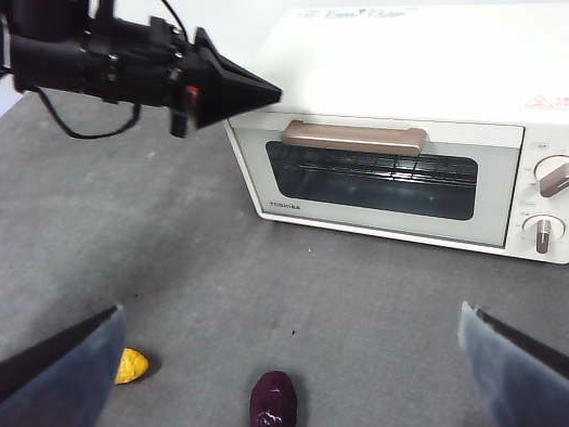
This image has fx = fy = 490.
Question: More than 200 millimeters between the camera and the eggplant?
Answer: yes

